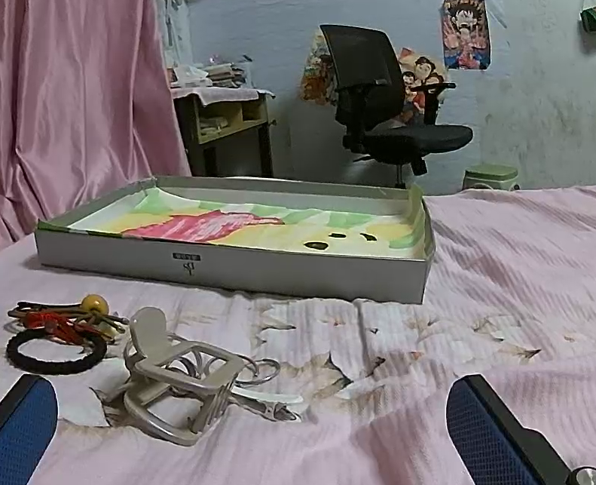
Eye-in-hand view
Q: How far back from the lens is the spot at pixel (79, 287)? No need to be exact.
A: 34 centimeters
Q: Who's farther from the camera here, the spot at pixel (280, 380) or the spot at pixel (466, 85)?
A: the spot at pixel (466, 85)
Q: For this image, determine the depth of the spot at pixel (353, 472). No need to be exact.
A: 17 centimeters
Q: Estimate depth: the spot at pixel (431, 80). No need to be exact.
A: 215 centimeters
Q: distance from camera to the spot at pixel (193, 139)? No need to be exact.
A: 120 centimeters
